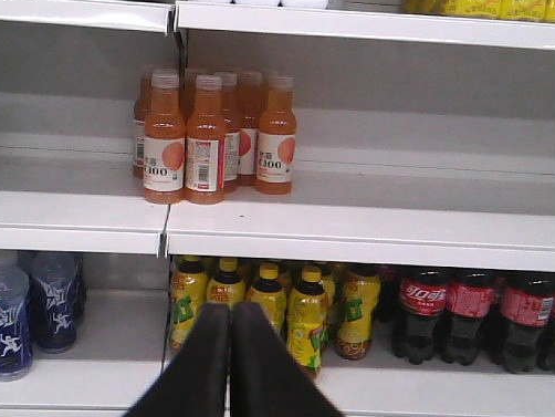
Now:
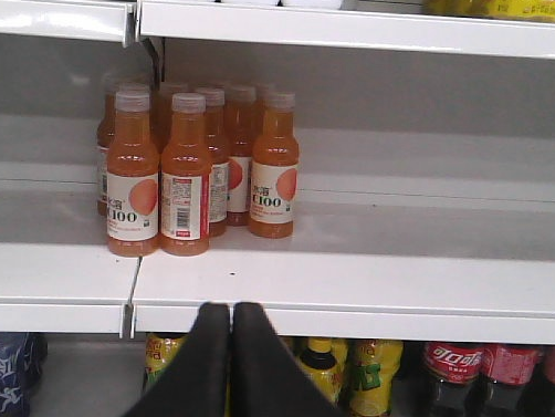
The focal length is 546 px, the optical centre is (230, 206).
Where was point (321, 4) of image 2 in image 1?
[311, 5]
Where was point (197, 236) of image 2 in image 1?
[214, 188]
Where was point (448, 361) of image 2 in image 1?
[417, 296]
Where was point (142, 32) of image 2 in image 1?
[178, 25]
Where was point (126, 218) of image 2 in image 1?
[159, 172]
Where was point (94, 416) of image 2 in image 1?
[128, 342]
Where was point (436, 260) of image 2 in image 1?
[405, 211]
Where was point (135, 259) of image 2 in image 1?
[165, 206]
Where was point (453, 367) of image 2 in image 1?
[422, 302]
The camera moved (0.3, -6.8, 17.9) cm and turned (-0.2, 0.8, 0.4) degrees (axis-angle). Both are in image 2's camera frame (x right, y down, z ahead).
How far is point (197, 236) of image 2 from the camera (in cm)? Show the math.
Same point in image 1: (214, 188)
Lens distortion: small
Without the rotation = (214, 188) rotated by (0.2, -0.8, -0.4) degrees = (206, 186)
Parallax in y = 186 − 236 = -50 px
Pixels from centre = 186 − 206 = -20 px
Depth = (focal length × move down − pixels from centre × move ahead) / parallax = (546 × (-6.8) − (-20) × 17.9) / (-50) = (-3712.8 − (-358)) / (-50) = -3354.8 / (-50) = 67.1 cm
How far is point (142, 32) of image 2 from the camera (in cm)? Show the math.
Same point in image 1: (178, 25)
Lens distortion: small
Without the rotation = (178, 25) rotated by (0.2, -0.8, -0.4) degrees = (169, 23)
Parallax in x = 169 − 142 = 27 px
Pixels from centre = 169 − 230 = -61 px
Depth = (focal length × move right − pixels from centre × move ahead) / parallax = (546 × 0.3 − (-61) × 17.9) / 27 = (163.8 − (-1091.9)) / 27 = 1255.7 / 27 = 46.5 cm
